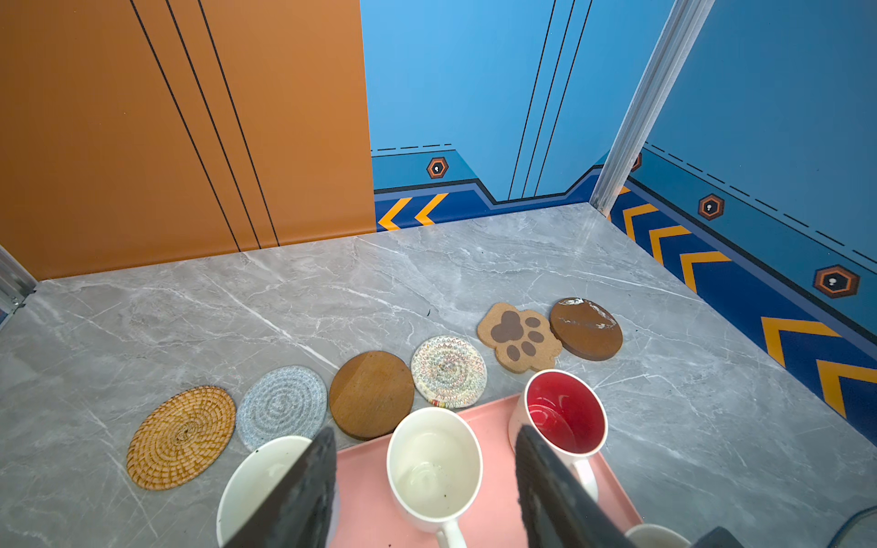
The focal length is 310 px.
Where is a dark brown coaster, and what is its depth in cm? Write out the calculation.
Position in the image: (372, 385)
Opposite edges: (329, 408), (413, 381)
Apparent span = sqrt((413 - 329)^2 + (408 - 381)^2) = 88 px
Real span: about 10.8 cm
Depth = focal length * real span / apparent span = 310 * 10.8 / 88 = 38.0 cm
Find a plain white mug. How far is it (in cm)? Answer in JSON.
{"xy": [434, 451], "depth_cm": 32.0}
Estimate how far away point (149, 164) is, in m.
0.482
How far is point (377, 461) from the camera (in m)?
0.348
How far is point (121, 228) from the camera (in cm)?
52.6
